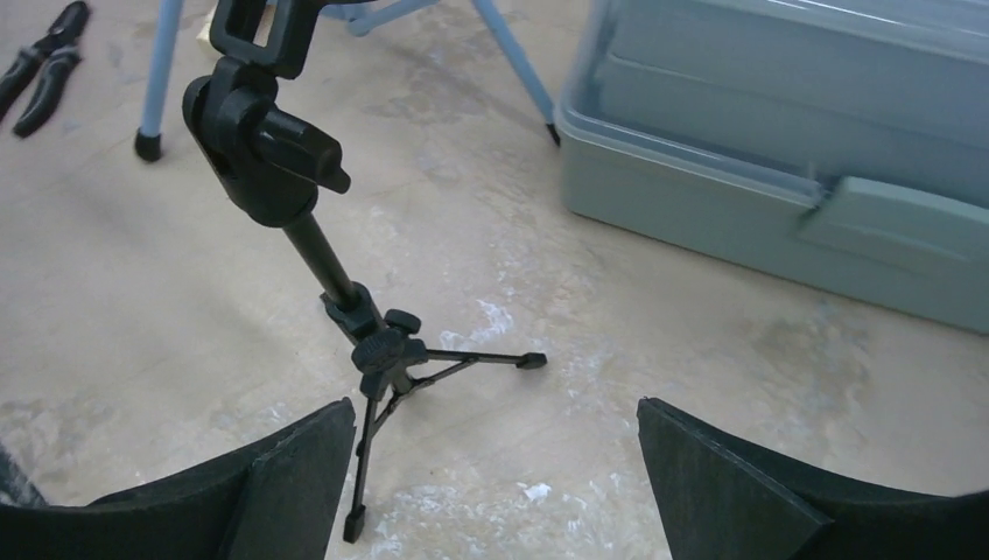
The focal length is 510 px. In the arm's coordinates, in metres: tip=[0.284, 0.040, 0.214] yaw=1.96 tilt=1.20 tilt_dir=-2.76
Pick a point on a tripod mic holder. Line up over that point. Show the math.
Tripod mic holder: pixel (273, 156)
Where the gripper would land: (496, 482)
Gap right in the image ≈ -0.051 m
Gap up in the image ≈ 0.046 m
Image right, in the arm's axes = (cos(yaw), sin(yaw)) = (cos(1.96), sin(1.96)) = (-0.379, 0.925)
Image up, in the arm's axes = (-sin(yaw), cos(yaw)) = (-0.925, -0.379)
Move = gap right × image right + gap up × image up = -0.051 × (-0.379, 0.925) + 0.046 × (-0.925, -0.379) = (-0.023, -0.065) m
Goal = tip + move = (0.284, 0.040) + (-0.023, -0.065) = (0.261, -0.025) m
Length of the move = √((-0.023)² + (-0.065)²) = 0.069 m
Lined up to begin with (within 0.02 m)? 0.069 ≥ 0.02, so no
